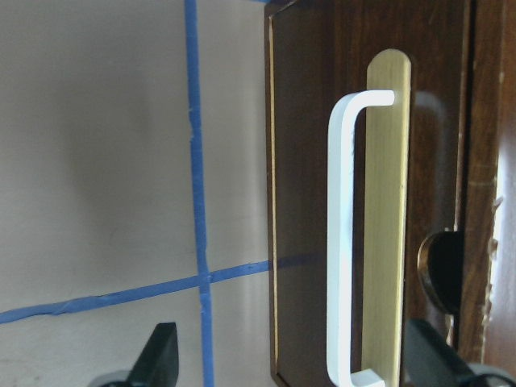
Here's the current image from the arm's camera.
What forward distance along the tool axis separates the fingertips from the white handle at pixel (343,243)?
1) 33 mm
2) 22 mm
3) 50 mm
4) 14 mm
1)
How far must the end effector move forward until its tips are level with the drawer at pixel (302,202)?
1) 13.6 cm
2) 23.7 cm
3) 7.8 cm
1)
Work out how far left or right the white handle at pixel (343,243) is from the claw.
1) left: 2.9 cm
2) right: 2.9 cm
2)
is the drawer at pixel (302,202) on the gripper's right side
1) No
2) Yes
2)
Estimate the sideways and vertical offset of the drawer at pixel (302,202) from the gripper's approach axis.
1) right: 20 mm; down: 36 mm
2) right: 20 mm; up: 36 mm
2)
